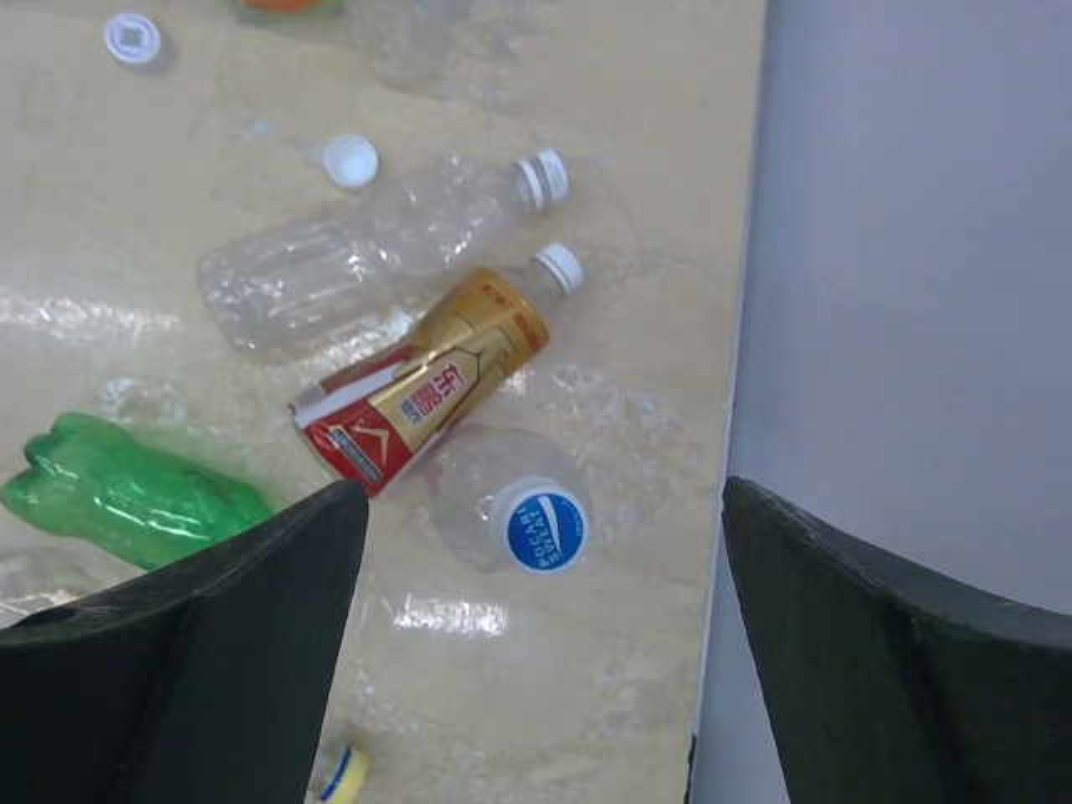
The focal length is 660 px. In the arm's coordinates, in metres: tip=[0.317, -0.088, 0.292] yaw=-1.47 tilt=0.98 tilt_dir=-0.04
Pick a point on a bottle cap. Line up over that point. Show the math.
Bottle cap: pixel (538, 520)
Where the gripper would land: (504, 485)
Offset right in the image ≈ 0.010 m
Offset up in the image ≈ -0.011 m
Image right, in the arm's axes = (cos(yaw), sin(yaw)) = (cos(-1.47), sin(-1.47)) = (0.101, -0.995)
Image up, in the arm's axes = (-sin(yaw), cos(yaw)) = (0.995, 0.101)
Move = offset right × image right + offset up × image up = 0.010 × (0.101, -0.995) + (-0.011) × (0.995, 0.101) = (-0.010, -0.011) m
Goal = tip + move = (0.317, -0.088) + (-0.010, -0.011) = (0.307, -0.099) m
Distance to move = √((-0.010)² + (-0.011)²) = 0.015 m
Lined up already (within 0.02 m)? 0.015 < 0.02, so yes
